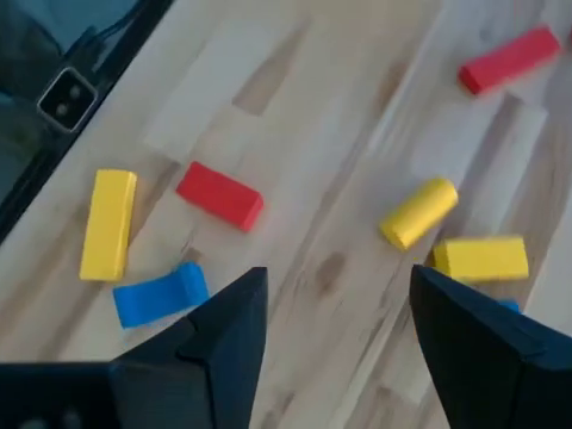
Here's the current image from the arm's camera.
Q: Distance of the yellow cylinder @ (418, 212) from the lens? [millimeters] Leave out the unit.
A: 298
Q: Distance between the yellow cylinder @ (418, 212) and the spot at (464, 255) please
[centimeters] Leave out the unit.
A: 4.8
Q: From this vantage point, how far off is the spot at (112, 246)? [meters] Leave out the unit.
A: 0.313
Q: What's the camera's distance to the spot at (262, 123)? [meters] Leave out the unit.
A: 0.348
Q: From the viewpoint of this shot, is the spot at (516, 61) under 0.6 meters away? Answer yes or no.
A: yes
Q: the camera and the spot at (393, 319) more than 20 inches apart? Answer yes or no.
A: no
